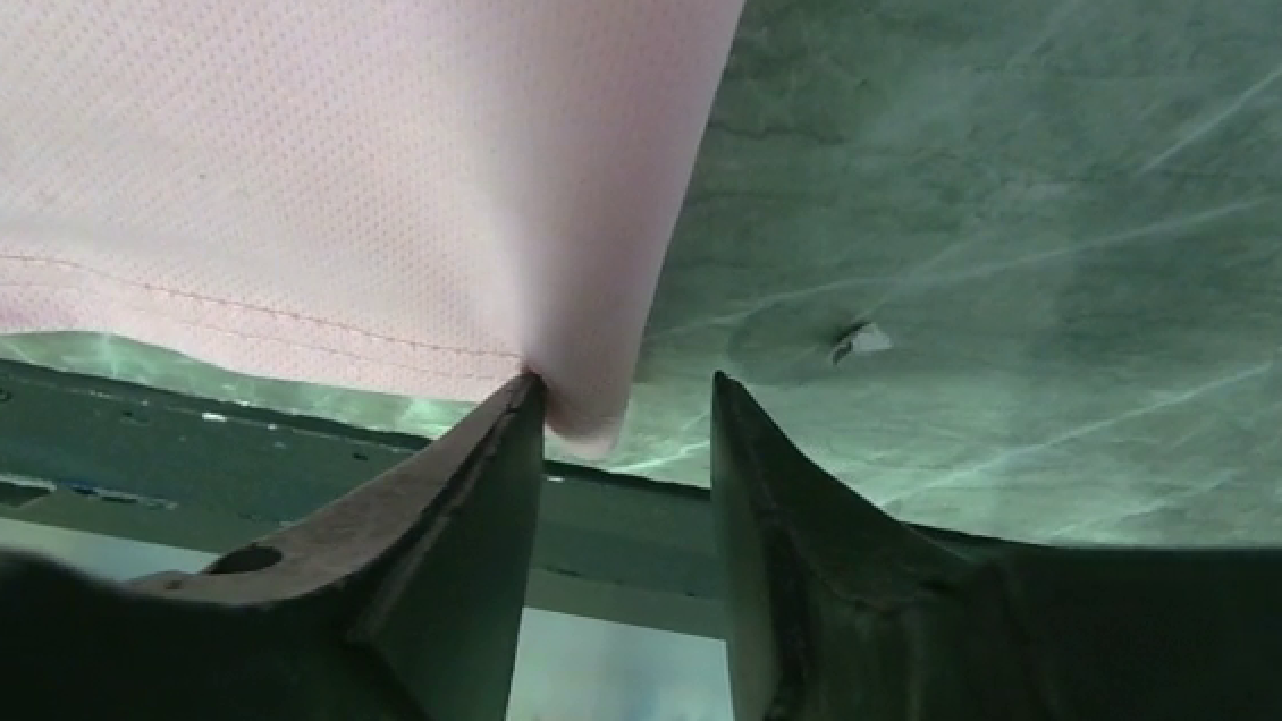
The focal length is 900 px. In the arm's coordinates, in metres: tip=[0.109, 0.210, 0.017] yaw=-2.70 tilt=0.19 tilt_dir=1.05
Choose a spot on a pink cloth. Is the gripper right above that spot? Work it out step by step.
Pink cloth: pixel (323, 51)
Going straight down, the gripper lands at: (626, 384)
Error right in the picture ≈ -0.030 m
Error up in the picture ≈ 0.070 m
Picture right, in the arm's axes = (cos(yaw), sin(yaw)) = (cos(-2.70), sin(-2.70)) = (-0.904, -0.427)
Picture up, in the arm's axes = (-sin(yaw), cos(yaw)) = (0.427, -0.904)
Move = error right · picture right + error up · picture up = -0.030 · (-0.904, -0.427) + 0.070 · (0.427, -0.904) = (0.057, -0.050) m
Target = tip + move = (0.109, 0.210) + (0.057, -0.050) = (0.166, 0.160) m
Length of the move = √(0.057² + (-0.050)²) = 0.076 m
Lined up (within 0.02 m)? 0.076 ≥ 0.02, so no
